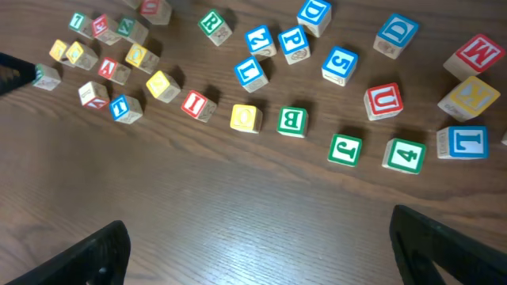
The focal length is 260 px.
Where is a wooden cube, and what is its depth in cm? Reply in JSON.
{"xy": [481, 52], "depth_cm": 24.7}
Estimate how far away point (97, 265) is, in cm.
7.7
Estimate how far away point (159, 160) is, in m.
0.379
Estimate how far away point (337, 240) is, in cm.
29.3
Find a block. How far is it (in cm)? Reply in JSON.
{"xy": [474, 95], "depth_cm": 24.3}
